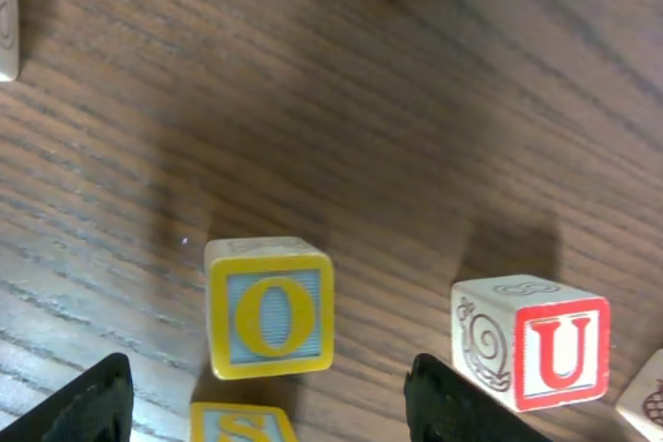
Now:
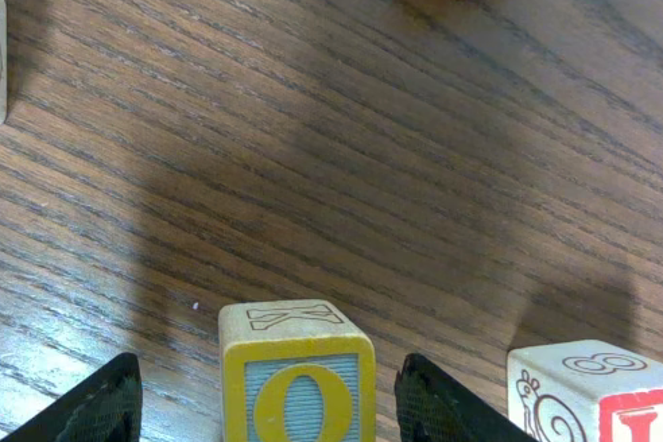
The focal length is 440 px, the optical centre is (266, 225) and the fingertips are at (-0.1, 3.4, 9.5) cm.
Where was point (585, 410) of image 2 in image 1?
[506, 322]
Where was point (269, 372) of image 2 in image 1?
[246, 283]
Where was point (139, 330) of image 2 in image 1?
[137, 262]
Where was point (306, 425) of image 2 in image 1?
[277, 328]
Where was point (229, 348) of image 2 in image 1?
[214, 264]
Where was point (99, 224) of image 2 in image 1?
[101, 169]
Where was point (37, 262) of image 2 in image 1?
[47, 202]
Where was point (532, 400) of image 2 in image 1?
[469, 321]
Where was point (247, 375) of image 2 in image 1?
[229, 286]
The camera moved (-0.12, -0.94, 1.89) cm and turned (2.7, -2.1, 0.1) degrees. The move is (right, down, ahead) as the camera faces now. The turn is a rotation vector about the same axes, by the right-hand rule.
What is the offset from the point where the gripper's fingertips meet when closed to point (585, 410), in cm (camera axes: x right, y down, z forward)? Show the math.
Same point in image 1: (506, 322)
Lens distortion: small
With the camera's turn undone = (506, 322) rotated by (-2.7, 2.1, -0.1) degrees = (531, 346)
Disparity in y = 346 - 410 = -64 px
Pixels from centre = 346 - 225 = 121 px
Depth = (focal length * move down - pixels from centre * move ahead) / disparity = (440 * (-0.94) - 121 * 1.89) / (-64) = (-413.6 - 228.69) / (-64) = -642.29 / (-64) = 10.0 cm
Right of the camera ~ 7.4 cm
Down from the camera ~ 4.3 cm
From the fingertips = (right, down, depth) - fingertips = (7.4, 4.3, 10.0) - (-0.1, 3.4, 9.5) = (7.5, 0.9, 0.5) cm
Between the fingers? no
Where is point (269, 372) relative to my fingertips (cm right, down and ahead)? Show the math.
Same point in image 1: (246, 283)
Lens distortion: small
With the camera's turn undone = (246, 283) rotated by (-2.7, 2.1, -0.1) degrees = (262, 304)
Disparity in y = 304 - 372 = -68 px
Pixels from centre = 304 - 225 = 79 px
Depth = (focal length * move down - pixels from centre * move ahead) / disparity = (440 * (-0.94) - 79 * 1.89) / (-68) = (-413.6 - 149.31) / (-68) = -562.91 / (-68) = 8.3 cm
Right of the camera = (x - centre x) * depth / focal length = (269 - 266) * 8.3 / 440 = 0.1 cm
Down from the camera = (y - centre y) * depth / focal length = (372 - 225) * 8.3 / 440 = 2.8 cm
From the fingertips = (right, down, depth) - fingertips = (0.1, 2.8, 8.3) - (-0.1, 3.4, 9.5) = (0.2, -0.6, -1.2) cm
Between the fingers? maybe
